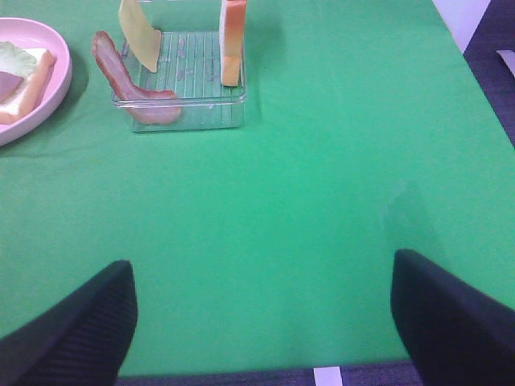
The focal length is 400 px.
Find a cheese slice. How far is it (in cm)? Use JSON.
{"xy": [233, 11], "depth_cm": 38.6}
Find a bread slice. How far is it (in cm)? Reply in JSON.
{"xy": [24, 100], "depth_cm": 43.6}
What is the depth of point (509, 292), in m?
0.338
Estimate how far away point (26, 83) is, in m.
0.446
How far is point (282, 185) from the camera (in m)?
0.399
